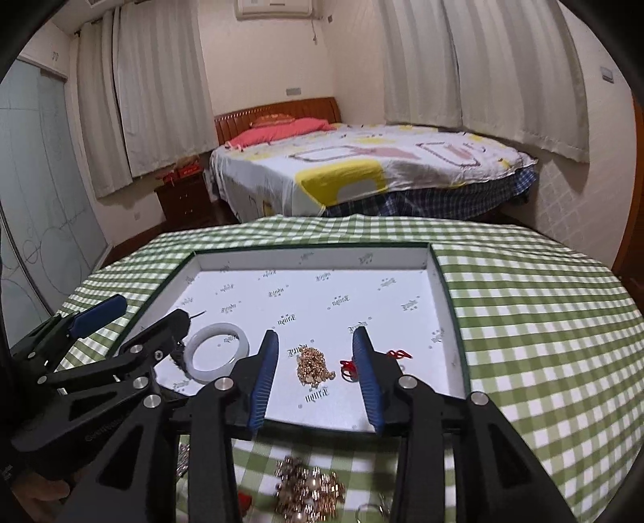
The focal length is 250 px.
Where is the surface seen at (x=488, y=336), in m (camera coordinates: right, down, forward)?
(0.165, 0.058, 0.186)

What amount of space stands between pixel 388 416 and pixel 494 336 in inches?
7.74

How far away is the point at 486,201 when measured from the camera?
0.796 metres

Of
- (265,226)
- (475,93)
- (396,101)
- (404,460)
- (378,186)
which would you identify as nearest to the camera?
(404,460)

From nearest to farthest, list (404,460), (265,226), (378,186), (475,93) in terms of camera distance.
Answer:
1. (404,460)
2. (265,226)
3. (378,186)
4. (475,93)

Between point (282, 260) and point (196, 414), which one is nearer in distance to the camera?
point (196, 414)

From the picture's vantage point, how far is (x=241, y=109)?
203.7 centimetres

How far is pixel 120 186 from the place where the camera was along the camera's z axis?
1.701 metres

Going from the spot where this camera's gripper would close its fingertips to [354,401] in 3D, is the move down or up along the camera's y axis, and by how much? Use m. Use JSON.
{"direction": "down", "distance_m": 0.058}

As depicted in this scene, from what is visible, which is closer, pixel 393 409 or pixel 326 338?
pixel 393 409

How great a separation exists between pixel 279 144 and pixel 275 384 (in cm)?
155.9

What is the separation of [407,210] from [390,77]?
1722 mm

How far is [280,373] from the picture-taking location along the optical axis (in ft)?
0.647

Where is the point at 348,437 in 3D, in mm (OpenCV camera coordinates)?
(24, 112, 144)

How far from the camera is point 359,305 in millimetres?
250

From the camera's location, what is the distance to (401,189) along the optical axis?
0.572m

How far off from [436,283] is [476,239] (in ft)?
0.689

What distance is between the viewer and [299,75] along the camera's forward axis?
6.800 ft

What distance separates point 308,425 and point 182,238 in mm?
572

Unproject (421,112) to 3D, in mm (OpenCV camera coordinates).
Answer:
(801, -1219, 1408)

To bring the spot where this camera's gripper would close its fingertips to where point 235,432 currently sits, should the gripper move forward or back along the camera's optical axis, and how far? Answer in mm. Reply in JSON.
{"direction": "back", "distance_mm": 67}

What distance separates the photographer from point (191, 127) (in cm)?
181.6

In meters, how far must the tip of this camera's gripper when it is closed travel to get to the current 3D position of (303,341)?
0.097

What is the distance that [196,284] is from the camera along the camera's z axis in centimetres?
33.1

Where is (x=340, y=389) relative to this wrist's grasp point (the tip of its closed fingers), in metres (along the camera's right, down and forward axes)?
(0.020, 0.052, 0.049)

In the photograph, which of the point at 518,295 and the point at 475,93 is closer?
the point at 518,295

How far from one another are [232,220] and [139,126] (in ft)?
4.482
